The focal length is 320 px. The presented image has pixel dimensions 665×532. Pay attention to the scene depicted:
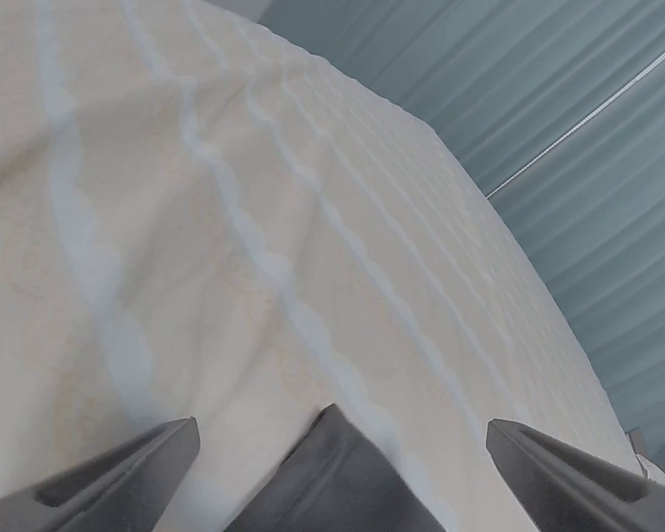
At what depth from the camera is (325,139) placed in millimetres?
274

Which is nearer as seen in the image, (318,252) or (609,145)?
(318,252)

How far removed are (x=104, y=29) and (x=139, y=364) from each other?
22.0 centimetres

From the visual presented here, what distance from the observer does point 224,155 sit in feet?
0.54

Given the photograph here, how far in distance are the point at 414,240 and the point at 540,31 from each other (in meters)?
1.32

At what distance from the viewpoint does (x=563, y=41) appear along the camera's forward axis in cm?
88.2

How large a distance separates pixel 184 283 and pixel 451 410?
0.521 ft

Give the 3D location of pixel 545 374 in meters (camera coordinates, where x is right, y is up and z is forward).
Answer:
(0.278, -0.141, 0.351)

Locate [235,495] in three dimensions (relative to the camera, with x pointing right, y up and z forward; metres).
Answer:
(-0.028, -0.066, 0.077)

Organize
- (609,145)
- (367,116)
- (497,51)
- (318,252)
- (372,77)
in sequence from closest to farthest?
1. (318,252)
2. (367,116)
3. (609,145)
4. (497,51)
5. (372,77)

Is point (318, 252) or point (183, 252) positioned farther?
point (318, 252)

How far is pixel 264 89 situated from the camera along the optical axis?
24.9 cm

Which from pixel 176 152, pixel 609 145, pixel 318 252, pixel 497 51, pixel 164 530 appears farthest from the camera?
pixel 497 51

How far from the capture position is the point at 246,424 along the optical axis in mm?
93

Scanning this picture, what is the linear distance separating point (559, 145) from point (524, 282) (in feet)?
2.60

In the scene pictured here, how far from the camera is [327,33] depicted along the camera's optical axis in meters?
1.40

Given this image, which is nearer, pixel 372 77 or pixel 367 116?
pixel 367 116

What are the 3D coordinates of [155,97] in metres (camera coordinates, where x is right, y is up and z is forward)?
(-0.097, 0.092, 0.149)

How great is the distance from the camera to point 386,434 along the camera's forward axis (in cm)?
12.8

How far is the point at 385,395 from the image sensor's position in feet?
0.47

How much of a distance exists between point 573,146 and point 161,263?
1.38 m

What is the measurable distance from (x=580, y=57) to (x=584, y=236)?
69.2cm

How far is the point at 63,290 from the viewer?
76 millimetres
